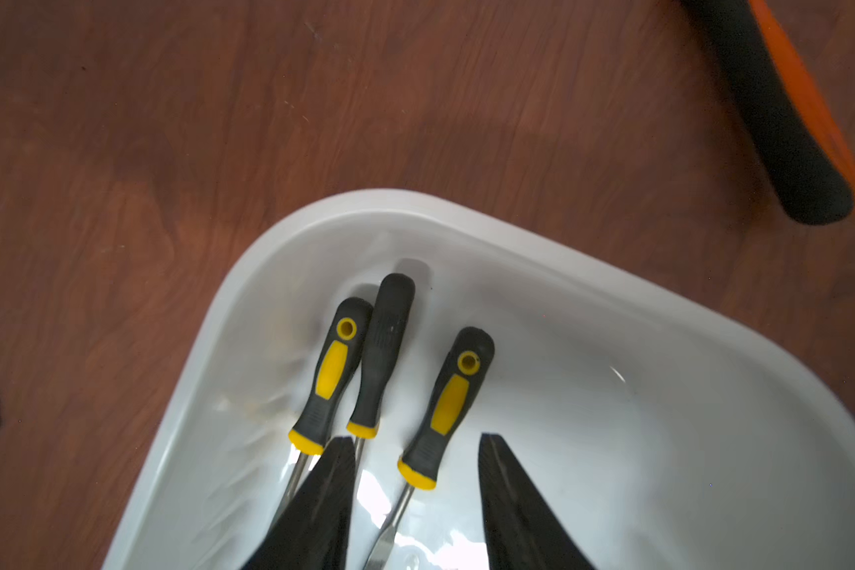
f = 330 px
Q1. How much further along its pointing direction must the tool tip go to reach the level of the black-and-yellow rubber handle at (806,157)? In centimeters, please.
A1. Close to 5.1cm.

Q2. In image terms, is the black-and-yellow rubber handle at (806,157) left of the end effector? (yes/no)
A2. no

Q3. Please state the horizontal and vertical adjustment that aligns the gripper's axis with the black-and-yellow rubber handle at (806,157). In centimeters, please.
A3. Move the gripper 12.5cm to the right and 6.9cm up.

